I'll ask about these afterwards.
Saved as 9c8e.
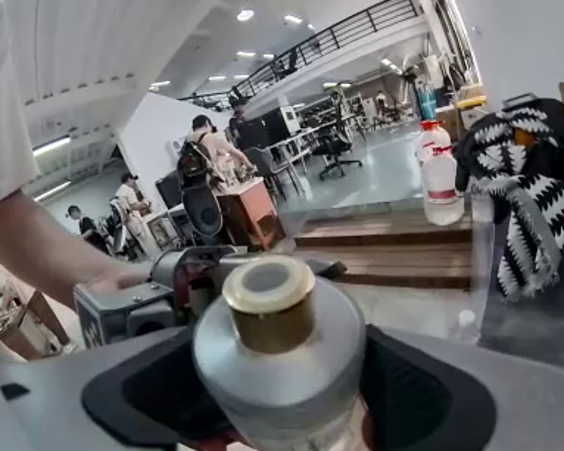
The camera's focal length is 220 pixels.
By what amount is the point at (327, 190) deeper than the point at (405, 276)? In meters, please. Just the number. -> 1.59
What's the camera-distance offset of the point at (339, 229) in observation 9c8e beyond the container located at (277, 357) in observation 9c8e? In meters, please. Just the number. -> 1.95
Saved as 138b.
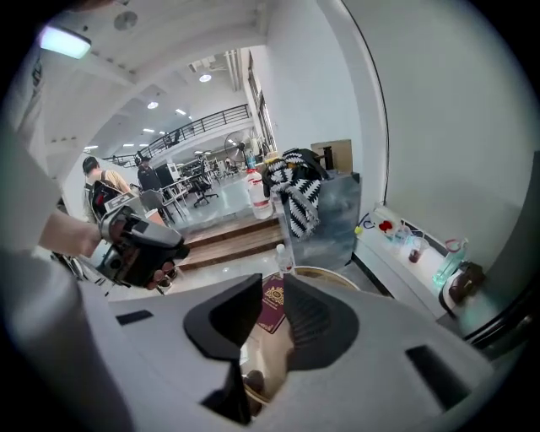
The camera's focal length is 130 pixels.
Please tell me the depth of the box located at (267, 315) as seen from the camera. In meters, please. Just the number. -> 0.43
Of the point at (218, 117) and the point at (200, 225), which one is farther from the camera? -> point at (218, 117)
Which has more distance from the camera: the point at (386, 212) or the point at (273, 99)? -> point at (273, 99)
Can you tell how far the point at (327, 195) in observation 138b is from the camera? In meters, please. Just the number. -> 0.71
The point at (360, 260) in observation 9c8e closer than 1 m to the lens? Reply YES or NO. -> NO.
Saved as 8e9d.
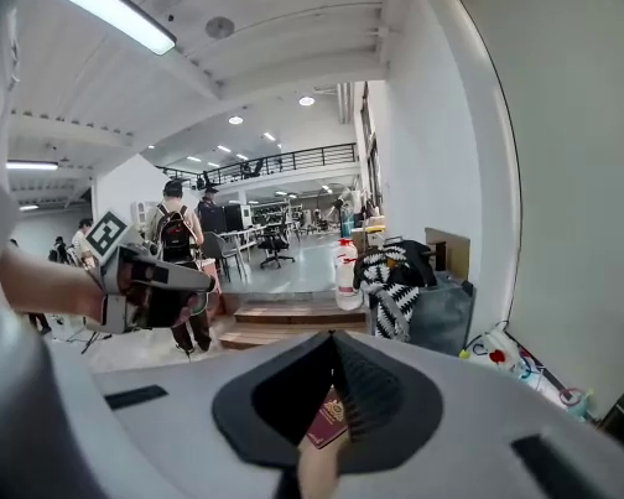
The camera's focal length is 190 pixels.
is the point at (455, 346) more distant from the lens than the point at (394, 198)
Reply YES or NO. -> NO.
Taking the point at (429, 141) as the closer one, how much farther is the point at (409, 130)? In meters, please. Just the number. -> 0.32
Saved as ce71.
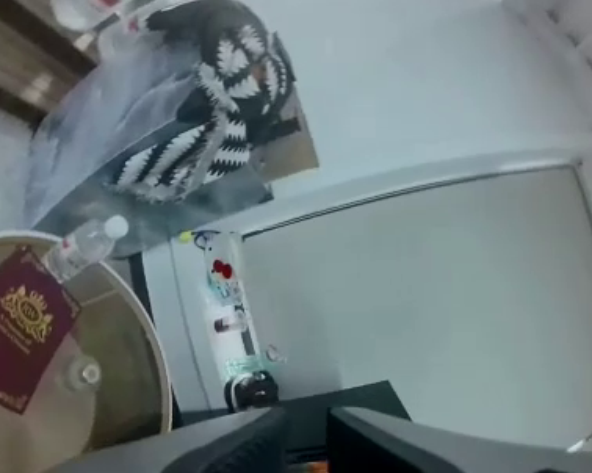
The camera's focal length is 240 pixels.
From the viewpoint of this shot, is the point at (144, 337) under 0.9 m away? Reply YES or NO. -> YES.
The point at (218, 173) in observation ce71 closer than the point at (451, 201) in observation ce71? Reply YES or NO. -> YES.
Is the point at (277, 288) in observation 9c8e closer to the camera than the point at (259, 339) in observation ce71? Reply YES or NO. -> YES.
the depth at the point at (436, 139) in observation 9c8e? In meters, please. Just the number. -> 1.38
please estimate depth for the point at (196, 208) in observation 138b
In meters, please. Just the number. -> 2.96
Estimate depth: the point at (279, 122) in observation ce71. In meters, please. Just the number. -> 0.93
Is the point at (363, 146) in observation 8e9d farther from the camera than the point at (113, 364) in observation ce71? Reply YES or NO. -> YES.
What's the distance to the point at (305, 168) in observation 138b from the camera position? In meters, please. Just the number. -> 0.75
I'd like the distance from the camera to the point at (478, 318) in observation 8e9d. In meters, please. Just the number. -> 0.73
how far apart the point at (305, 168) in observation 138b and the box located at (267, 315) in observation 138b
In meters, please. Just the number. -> 0.79
